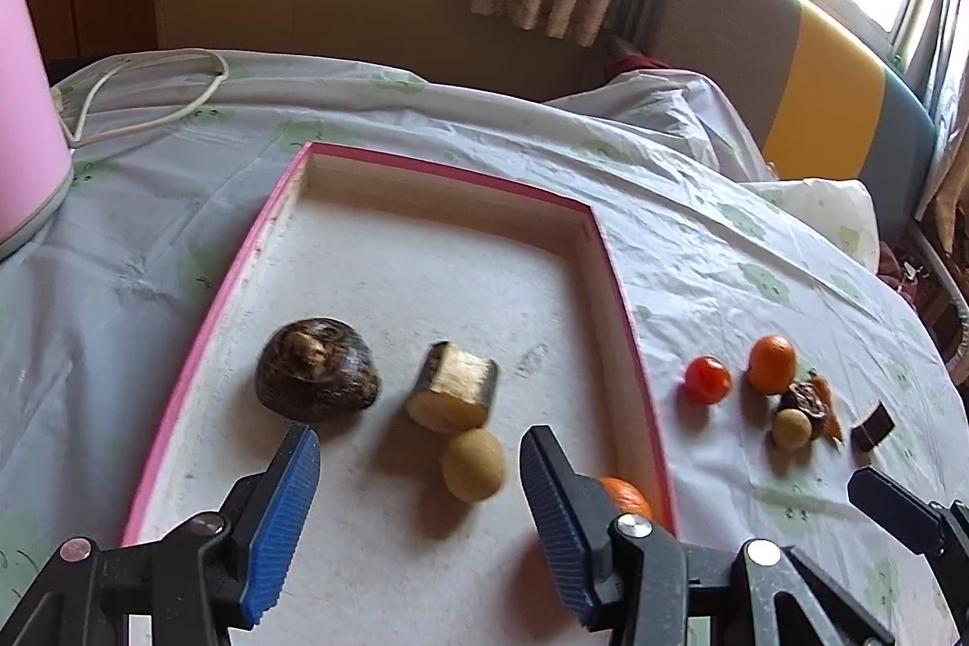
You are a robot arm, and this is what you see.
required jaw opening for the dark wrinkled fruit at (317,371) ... 4.7 cm
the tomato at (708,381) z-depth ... 21.8 cm
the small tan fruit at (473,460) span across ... 2.3 cm
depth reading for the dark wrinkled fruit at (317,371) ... 16.5 cm
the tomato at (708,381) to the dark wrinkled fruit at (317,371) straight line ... 20.3 cm
